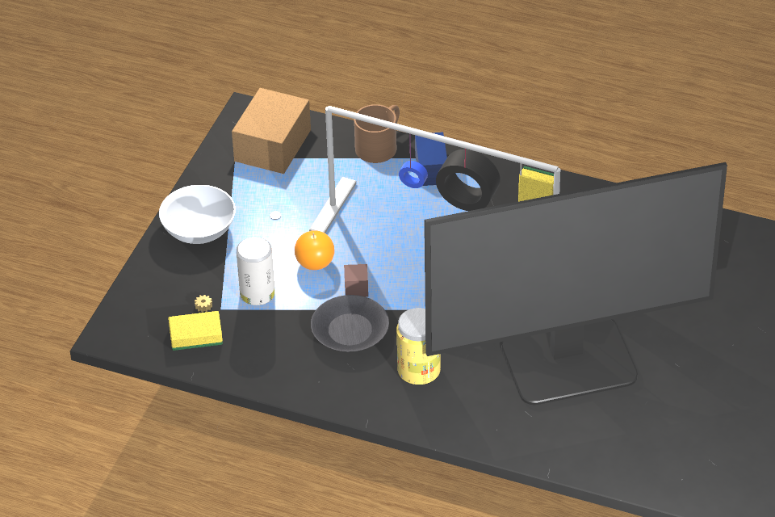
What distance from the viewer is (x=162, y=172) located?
5.845m

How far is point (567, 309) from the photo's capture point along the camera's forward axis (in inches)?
173.60

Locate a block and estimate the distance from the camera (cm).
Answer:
(430, 156), 483.5 cm

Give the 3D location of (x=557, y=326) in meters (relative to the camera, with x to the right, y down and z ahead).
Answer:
(0.304, 0.122, 4.435)

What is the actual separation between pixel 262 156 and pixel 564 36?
1.507 metres

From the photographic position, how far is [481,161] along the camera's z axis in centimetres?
461.2

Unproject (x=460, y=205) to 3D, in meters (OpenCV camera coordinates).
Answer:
(0.138, -0.100, 4.668)

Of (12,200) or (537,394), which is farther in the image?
(12,200)

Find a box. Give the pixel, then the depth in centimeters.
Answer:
(271, 130), 485.7 centimeters

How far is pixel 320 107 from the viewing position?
5998mm

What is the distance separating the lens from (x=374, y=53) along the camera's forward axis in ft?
20.136

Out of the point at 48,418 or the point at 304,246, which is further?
the point at 48,418

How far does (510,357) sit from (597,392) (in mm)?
175

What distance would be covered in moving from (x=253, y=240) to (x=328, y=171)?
0.248m

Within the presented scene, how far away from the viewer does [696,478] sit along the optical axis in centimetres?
431.7

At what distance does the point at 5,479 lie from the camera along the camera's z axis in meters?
5.184

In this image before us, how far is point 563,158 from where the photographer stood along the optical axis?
585.2 centimetres

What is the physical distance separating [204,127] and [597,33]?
3.345 feet

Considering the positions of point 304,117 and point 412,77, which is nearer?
point 304,117
